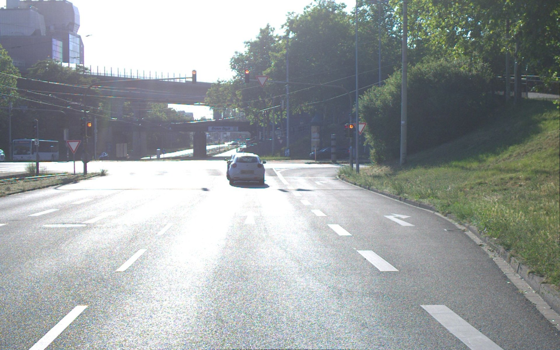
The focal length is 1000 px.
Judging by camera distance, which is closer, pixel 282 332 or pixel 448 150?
pixel 282 332

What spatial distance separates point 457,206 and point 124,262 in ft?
50.4

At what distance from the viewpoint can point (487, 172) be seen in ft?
132

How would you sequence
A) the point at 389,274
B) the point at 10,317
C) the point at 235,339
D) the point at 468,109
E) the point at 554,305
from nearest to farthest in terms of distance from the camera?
the point at 235,339
the point at 10,317
the point at 554,305
the point at 389,274
the point at 468,109

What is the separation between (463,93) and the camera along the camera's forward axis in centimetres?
5958

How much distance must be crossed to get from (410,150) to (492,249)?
40.6 meters

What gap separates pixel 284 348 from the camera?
7.78 m

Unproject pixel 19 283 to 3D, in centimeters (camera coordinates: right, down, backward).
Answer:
(-302, 130, -1168)

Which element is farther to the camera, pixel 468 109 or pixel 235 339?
pixel 468 109

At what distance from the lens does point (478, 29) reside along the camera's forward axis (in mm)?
44603

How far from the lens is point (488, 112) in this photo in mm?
60957

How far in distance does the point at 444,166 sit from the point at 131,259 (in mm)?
35544

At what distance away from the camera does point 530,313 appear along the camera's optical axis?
9.60 metres

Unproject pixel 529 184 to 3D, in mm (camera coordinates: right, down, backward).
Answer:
(8439, 440, -33570)

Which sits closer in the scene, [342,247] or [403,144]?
[342,247]

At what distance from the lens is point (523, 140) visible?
1904 inches

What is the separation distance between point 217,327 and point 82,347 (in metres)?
1.40

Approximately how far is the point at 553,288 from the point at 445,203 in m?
18.4

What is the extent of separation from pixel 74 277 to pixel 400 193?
25.6 metres

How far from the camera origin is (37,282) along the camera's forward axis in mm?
11651

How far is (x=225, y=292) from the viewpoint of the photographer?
10845 millimetres

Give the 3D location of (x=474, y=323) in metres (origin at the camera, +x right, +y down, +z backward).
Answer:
(1.79, 1.37, -9.08)

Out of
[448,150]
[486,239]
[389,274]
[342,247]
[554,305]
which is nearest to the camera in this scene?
[554,305]
